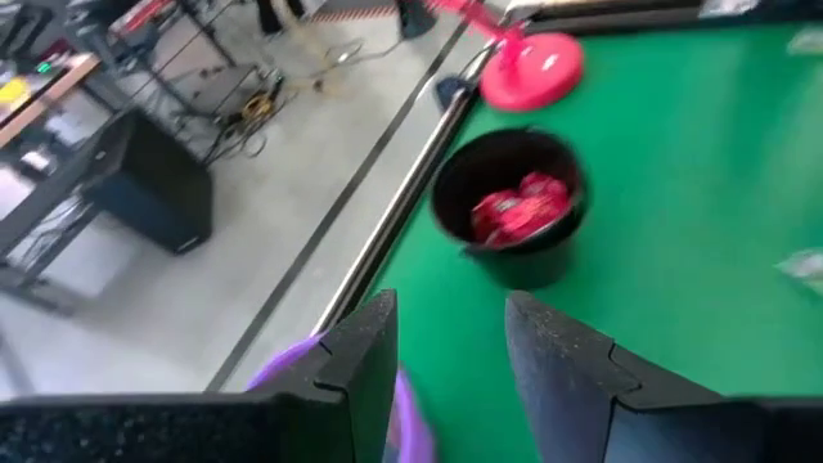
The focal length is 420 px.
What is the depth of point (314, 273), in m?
1.819
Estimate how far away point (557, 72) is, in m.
0.580
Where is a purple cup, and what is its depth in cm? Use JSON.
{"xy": [416, 436], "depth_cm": 27.6}
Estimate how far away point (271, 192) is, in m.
2.333
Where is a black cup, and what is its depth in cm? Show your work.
Pixel: (509, 153)
Opposite edges: (459, 150), (570, 245)
Size in the image = sqrt((570 - 459)**2 + (245 - 150)**2) = 146 px
Real size ~ 15.1 cm
Depth = focal length * real size / size in the image = 420 * 15.1 / 146 = 43.4 cm
